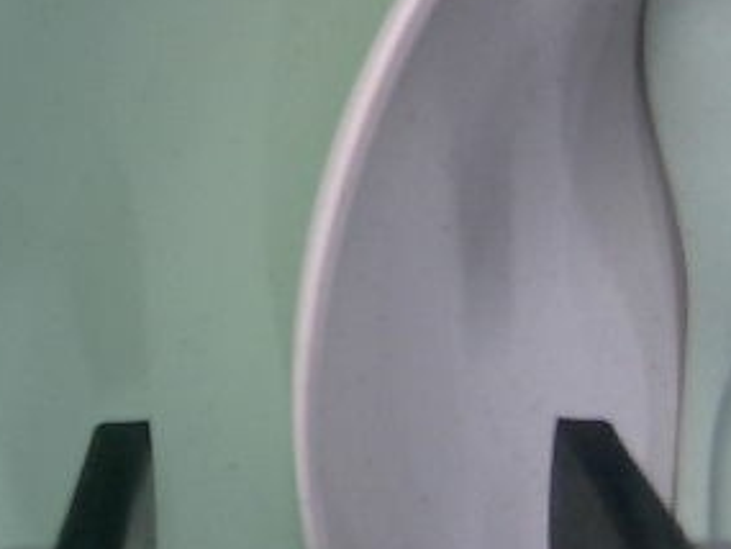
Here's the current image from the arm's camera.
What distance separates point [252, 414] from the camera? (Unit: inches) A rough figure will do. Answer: Somewhere near 7 inches.
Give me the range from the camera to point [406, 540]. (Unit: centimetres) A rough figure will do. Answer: It's roughly 20 centimetres from the lens.
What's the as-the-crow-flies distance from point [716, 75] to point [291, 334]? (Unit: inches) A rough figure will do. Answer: Estimated: 3 inches.
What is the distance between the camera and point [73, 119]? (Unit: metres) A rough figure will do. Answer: About 0.16 metres from the camera.
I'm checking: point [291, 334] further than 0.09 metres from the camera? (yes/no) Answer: yes
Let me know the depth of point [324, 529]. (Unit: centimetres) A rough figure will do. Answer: 18 centimetres, roughly.
